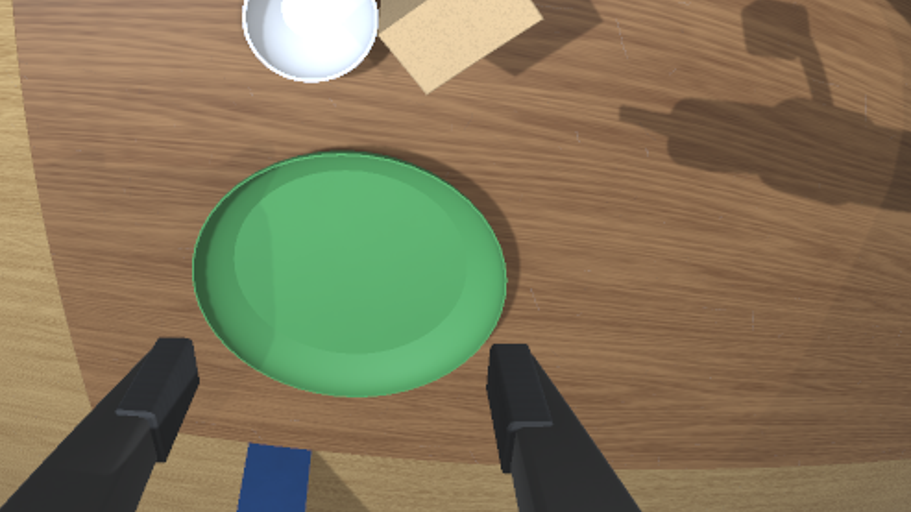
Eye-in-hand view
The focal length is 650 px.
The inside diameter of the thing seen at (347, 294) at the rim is 27.3 cm.
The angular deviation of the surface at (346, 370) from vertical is 55 degrees.
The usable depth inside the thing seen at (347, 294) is 3.1 cm.
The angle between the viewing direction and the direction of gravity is 38 degrees.
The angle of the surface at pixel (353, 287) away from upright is 90 degrees.
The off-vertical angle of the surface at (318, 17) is 90 degrees.
